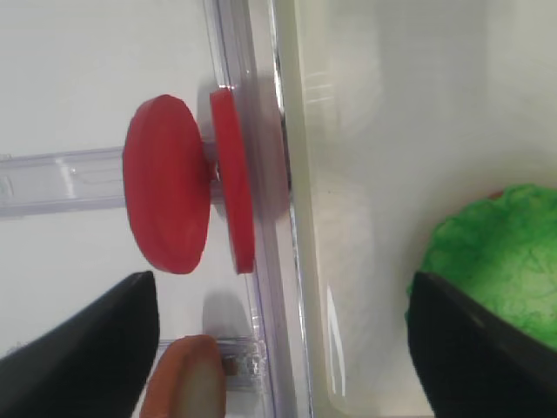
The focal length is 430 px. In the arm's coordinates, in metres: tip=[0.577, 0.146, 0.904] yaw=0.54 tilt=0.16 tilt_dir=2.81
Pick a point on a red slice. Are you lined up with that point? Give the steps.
Red slice: pixel (167, 176)
Spot straight below the gripper: (301, 186)
Gap right in the image: about -0.054 m
Gap up in the image: about 0.018 m
Image right, in the arm's axes = (cos(yaw), sin(yaw)) = (cos(0.54), sin(0.54)) = (0.858, 0.514)
Image up, in the arm's axes = (-sin(yaw), cos(yaw)) = (-0.514, 0.858)
Move = gap right * image right + gap up * image up = -0.054 * (0.858, 0.514) + 0.018 * (-0.514, 0.858) = (-0.056, -0.012) m
New position = tip + move = (0.577, 0.146) + (-0.056, -0.012) = (0.521, 0.134) m
Length of the move = sqrt((-0.056)^2 + (-0.012)^2) = 0.057 m
Lined up (within 0.02 m)? 0.057 >= 0.02, so no
